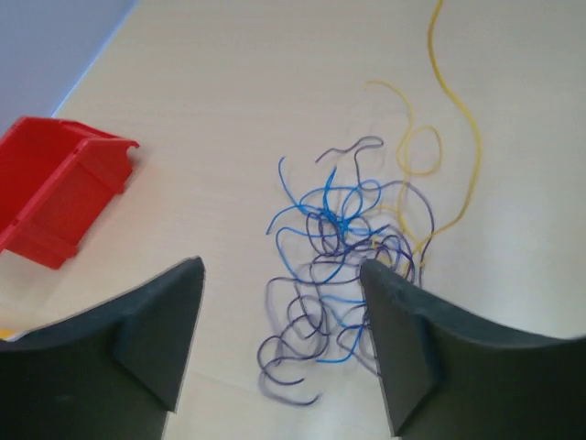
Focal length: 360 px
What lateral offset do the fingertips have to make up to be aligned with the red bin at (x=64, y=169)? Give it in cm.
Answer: left: 22.7 centimetres
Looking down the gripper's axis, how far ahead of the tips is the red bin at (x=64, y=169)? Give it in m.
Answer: 0.189 metres
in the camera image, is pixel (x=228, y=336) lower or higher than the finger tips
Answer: lower
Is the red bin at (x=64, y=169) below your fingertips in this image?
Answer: no
